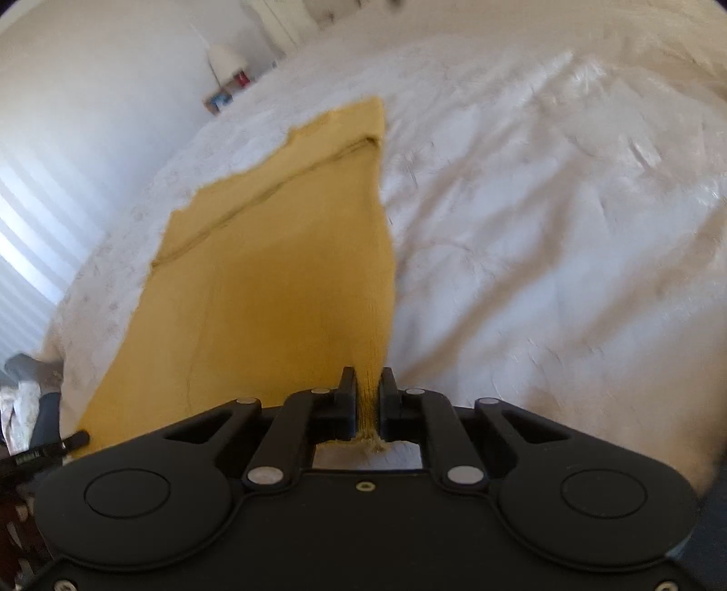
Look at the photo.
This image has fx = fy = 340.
I'm trying to figure out if point (307, 475) or point (327, 271) is closer to the camera. Which?
=> point (307, 475)
Let me know the depth of point (400, 244).
=> 0.236 metres
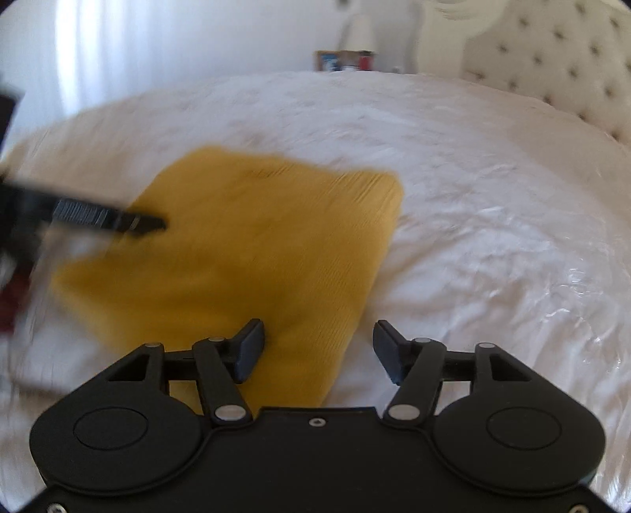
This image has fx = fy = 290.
I'm trying to figure out if point (154, 143) or point (408, 252) is closer to the camera. Which?
=> point (408, 252)
Let me know the depth of point (465, 120).
=> 0.622 metres
